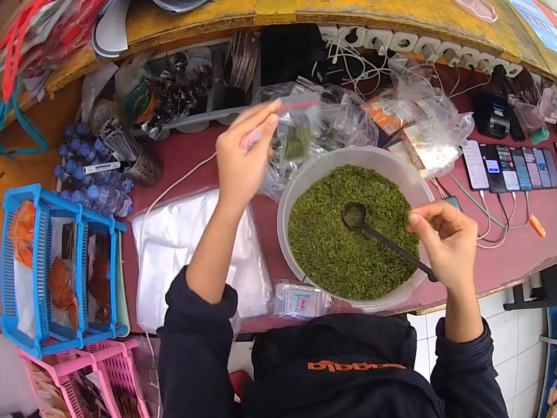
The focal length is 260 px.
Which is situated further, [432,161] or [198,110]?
[198,110]

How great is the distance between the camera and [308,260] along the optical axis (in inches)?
14.96

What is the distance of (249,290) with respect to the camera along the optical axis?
0.55m

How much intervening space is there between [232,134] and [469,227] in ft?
0.90

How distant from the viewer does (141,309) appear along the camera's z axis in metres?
0.56

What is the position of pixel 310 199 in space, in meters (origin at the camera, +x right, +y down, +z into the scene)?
(0.056, -0.017, 0.465)

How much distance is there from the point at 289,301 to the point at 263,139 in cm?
40.5

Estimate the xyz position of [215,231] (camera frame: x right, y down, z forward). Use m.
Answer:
(-0.071, 0.024, 0.286)

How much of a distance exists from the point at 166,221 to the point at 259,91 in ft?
1.24

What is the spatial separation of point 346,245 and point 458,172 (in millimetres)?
477

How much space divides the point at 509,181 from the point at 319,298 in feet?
2.32

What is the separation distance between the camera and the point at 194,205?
0.61 m

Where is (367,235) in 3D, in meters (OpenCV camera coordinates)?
(0.153, 0.046, 0.432)

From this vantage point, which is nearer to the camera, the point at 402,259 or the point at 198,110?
the point at 402,259

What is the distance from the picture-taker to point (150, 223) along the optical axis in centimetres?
60.6

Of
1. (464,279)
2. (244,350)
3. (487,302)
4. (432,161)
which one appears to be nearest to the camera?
(464,279)

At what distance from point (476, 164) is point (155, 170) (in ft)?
3.04

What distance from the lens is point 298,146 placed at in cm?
32.8

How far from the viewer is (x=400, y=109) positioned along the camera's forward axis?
1.884 ft

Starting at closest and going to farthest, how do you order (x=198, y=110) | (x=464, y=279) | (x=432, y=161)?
1. (x=464, y=279)
2. (x=432, y=161)
3. (x=198, y=110)

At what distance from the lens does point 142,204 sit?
0.66 metres

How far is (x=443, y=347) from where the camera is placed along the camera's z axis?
28.5 cm

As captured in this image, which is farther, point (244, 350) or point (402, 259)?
point (244, 350)
